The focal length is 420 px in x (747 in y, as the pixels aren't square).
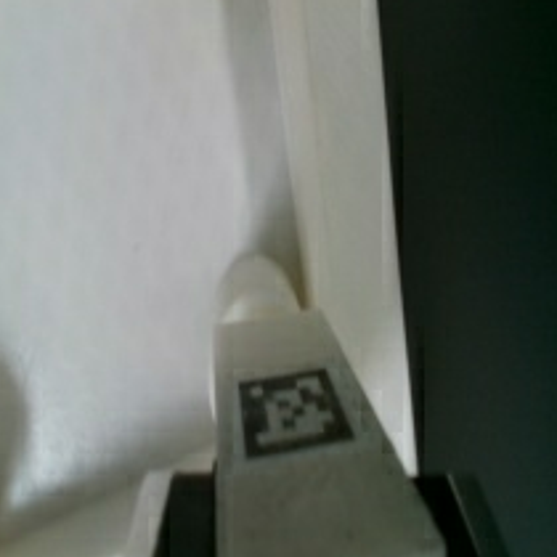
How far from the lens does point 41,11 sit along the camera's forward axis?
130 millimetres

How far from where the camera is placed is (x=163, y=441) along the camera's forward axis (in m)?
0.155

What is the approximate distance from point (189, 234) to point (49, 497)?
0.075 m

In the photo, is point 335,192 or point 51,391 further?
point 51,391

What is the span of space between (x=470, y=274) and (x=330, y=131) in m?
0.077

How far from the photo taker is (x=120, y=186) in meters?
0.140

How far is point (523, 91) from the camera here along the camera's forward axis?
0.155 meters

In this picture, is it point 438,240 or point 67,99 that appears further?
point 438,240

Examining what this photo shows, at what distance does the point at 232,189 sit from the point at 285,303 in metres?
0.029

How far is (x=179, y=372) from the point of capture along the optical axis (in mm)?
152

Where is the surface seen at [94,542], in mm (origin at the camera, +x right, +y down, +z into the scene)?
(-61, 49, 140)

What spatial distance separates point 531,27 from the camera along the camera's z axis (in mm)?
152

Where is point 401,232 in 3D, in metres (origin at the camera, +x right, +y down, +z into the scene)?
(0.046, -0.010, 0.157)

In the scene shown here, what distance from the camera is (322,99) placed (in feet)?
0.390

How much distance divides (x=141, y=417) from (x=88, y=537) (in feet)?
0.089

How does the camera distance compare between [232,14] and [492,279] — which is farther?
[492,279]

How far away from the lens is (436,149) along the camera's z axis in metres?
0.154

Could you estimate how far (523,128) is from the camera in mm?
157

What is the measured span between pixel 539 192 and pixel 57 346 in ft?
0.593

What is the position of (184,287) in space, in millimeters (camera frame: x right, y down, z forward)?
(-33, 2, 148)

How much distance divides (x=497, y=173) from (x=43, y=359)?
16.8 centimetres
